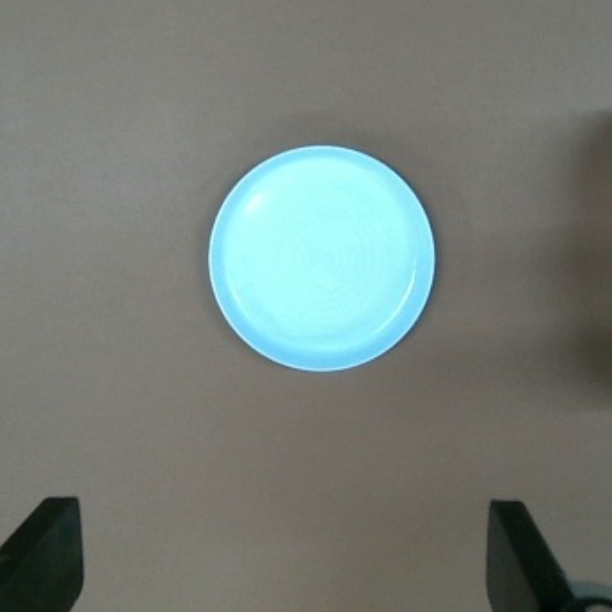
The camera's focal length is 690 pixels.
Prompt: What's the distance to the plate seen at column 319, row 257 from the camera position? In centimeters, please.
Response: About 58 centimeters from the camera.

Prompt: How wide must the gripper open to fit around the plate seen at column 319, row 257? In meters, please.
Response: Roughly 0.19 meters.

